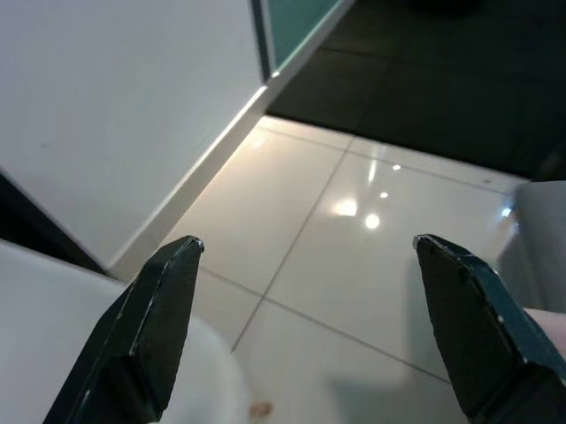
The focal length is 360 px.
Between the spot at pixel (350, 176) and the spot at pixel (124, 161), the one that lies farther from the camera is the spot at pixel (350, 176).
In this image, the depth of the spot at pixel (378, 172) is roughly 1128 millimetres.
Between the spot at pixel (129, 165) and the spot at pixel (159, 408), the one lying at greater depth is the spot at pixel (129, 165).
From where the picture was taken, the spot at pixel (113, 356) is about 64 millimetres away.
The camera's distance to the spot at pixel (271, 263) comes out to 983 millimetres.
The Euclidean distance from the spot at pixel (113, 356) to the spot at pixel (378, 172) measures 1119 millimetres.
